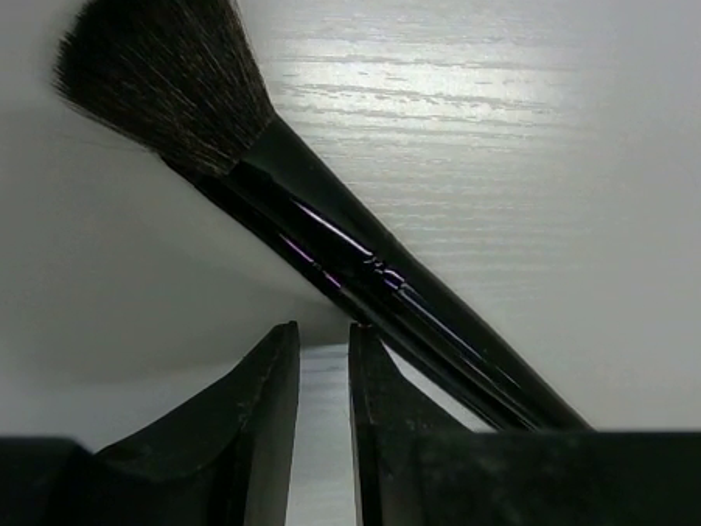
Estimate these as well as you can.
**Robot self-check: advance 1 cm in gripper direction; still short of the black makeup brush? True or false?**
true

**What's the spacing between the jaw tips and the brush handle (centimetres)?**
~3.7 cm

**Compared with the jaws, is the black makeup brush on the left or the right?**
left

